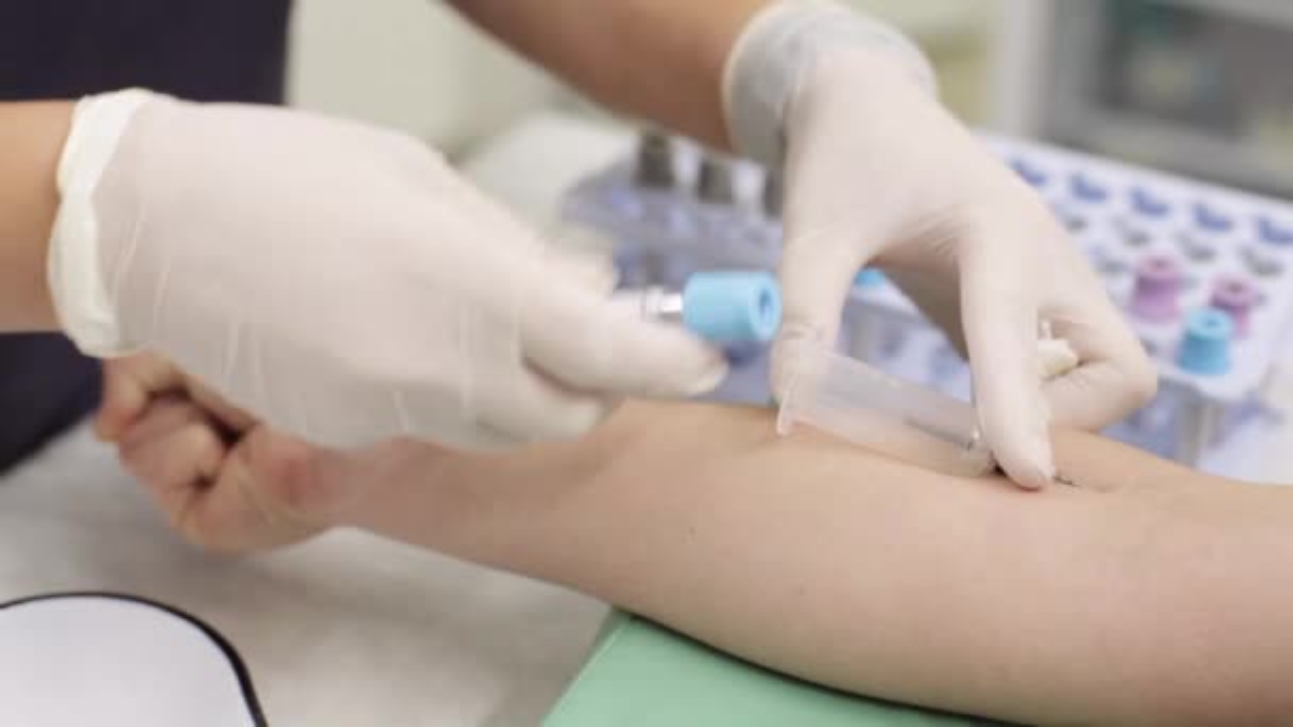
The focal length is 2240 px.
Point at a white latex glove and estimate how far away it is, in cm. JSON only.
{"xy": [337, 283], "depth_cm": 51.8}
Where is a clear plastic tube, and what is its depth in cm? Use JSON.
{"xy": [881, 411], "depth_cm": 59.9}
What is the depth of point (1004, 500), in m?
0.581
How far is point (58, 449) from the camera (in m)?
0.731
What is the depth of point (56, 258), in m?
0.534
